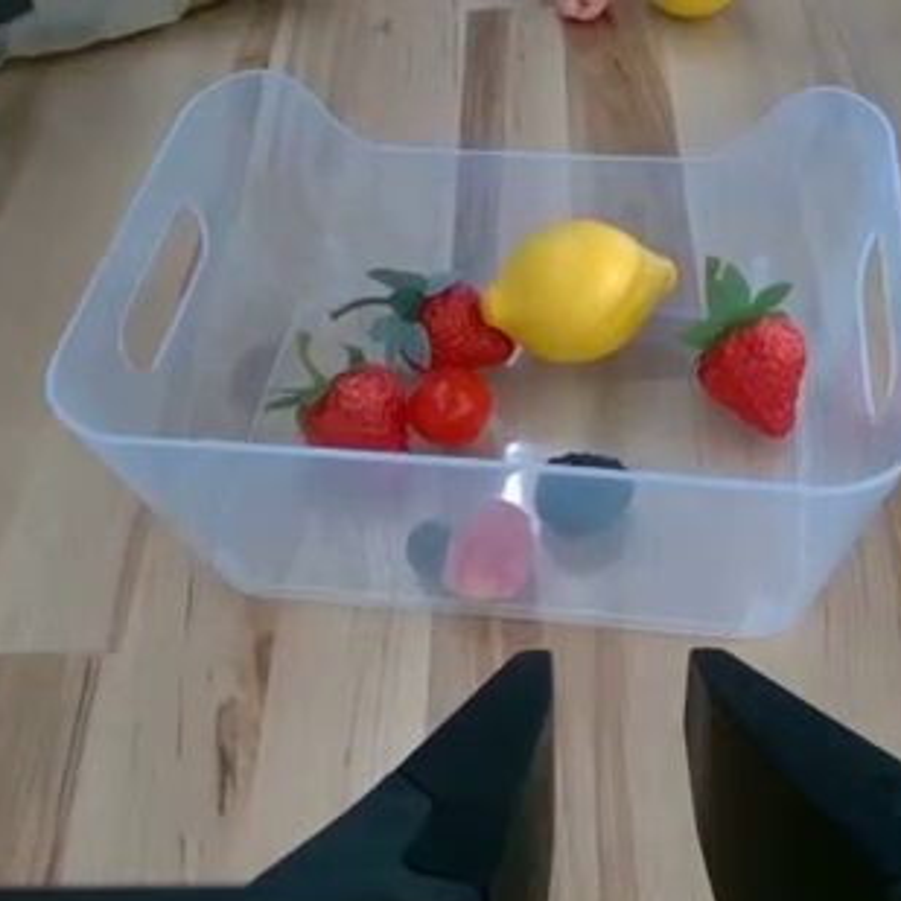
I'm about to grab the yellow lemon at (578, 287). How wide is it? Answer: 4cm
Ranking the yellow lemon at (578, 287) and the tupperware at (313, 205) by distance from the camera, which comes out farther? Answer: The tupperware
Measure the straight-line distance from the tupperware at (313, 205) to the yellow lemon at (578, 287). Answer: 12cm
